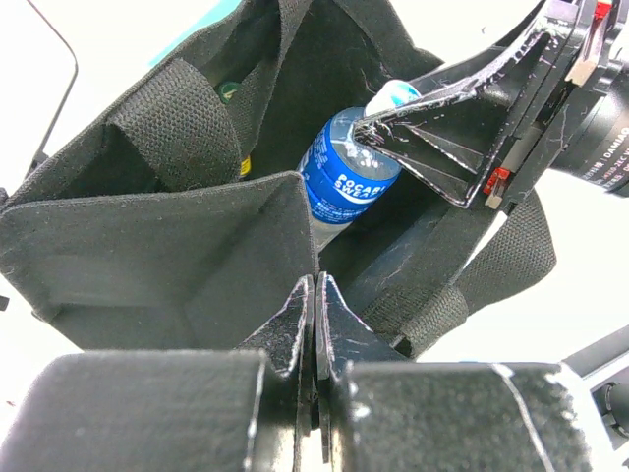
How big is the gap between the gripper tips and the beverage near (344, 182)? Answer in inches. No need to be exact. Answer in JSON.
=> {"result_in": 5}
